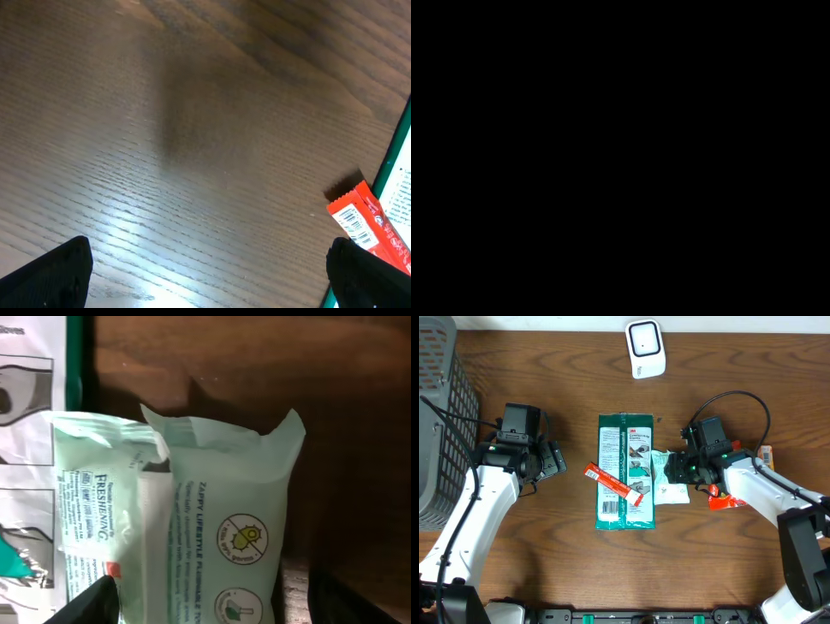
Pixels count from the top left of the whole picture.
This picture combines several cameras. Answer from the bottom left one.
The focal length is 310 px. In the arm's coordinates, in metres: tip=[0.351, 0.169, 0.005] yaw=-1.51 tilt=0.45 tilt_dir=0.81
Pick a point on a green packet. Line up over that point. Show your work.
Green packet: pixel (227, 535)
Going straight down, the gripper lands at: (204, 599)
Error right in the image ≈ 0.008 m
Error up in the image ≈ 0.022 m
Image right, in the arm's axes = (cos(yaw), sin(yaw)) = (cos(-1.51), sin(-1.51)) = (0.061, -0.998)
Image up, in the arm's axes = (-sin(yaw), cos(yaw)) = (0.998, 0.061)
Move = error right · image right + error up · image up = 0.008 · (0.061, -0.998) + 0.022 · (0.998, 0.061) = (0.022, -0.007) m
Target = tip + move = (0.351, 0.169) + (0.022, -0.007) = (0.373, 0.162) m
Distance to move = √(0.022² + (-0.007)²) = 0.023 m
Lined up already (within 0.02 m)? 0.023 ≥ 0.02, so no
